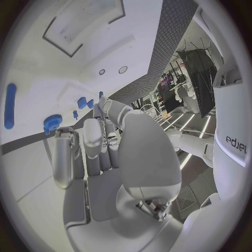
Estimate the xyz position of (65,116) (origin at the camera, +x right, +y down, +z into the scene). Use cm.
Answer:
(-19.5, -2.5, 19.2)

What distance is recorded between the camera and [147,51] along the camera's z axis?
0.117 m

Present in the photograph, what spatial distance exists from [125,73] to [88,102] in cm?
12.5

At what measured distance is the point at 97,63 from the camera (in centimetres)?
9.6

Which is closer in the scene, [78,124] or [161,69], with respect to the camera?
[161,69]

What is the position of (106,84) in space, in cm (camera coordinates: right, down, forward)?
(-4.4, -8.5, 16.8)

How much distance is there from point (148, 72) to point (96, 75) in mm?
201

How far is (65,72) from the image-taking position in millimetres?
75

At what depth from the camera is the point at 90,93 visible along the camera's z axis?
0.540 feet

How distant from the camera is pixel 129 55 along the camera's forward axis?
0.113m

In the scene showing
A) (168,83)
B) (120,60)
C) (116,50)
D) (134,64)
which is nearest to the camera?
(116,50)

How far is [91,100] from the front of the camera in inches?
7.67

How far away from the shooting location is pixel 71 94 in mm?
124

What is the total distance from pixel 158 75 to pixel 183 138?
0.333m

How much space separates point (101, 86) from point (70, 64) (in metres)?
0.099

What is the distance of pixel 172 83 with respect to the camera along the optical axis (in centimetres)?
204.3

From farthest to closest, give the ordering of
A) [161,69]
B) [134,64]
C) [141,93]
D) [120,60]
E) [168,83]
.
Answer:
[168,83]
[141,93]
[161,69]
[134,64]
[120,60]

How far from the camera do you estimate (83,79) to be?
4.39 inches

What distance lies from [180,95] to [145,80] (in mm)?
2732

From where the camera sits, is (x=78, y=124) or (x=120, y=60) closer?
(x=120, y=60)

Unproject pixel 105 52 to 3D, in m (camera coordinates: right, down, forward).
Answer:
(-0.027, -0.090, 0.084)

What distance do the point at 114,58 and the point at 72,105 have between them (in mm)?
150

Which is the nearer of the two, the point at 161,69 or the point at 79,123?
the point at 161,69
